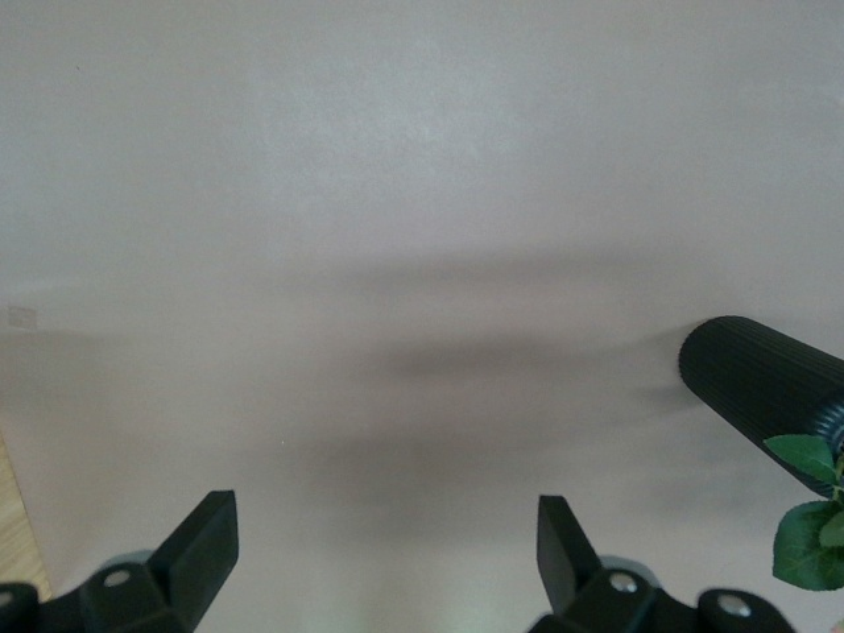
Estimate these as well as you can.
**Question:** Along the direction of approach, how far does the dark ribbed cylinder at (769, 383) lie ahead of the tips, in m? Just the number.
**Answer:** 0.231

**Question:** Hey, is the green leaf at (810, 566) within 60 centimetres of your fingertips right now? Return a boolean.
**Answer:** True

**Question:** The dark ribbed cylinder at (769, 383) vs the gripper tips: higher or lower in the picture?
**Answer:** Higher

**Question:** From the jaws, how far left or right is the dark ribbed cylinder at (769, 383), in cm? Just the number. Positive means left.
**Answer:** -28.4

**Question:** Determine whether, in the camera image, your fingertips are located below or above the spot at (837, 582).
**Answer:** Above

